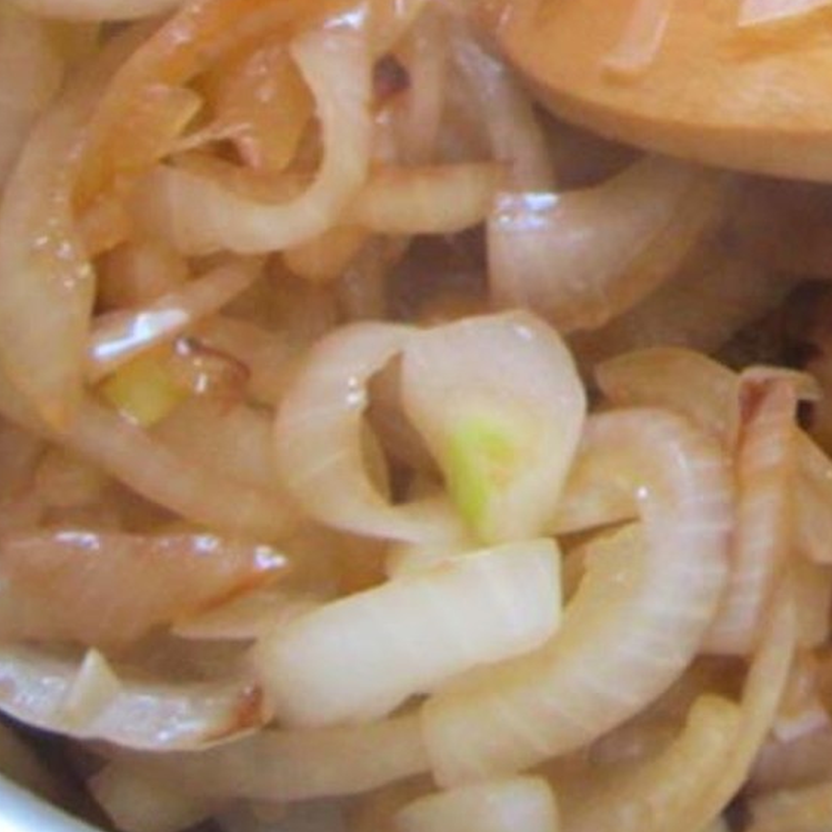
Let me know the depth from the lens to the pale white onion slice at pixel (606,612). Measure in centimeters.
26.9 centimeters
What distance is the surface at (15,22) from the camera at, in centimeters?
29.3 centimeters
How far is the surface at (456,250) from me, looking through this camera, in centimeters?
30.6 centimeters
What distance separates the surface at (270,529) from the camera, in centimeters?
27.7 centimeters
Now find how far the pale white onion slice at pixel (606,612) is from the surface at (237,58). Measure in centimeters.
6.8 centimeters
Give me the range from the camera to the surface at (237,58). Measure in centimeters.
29.5 centimeters
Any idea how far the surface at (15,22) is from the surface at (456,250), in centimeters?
5.0 centimeters
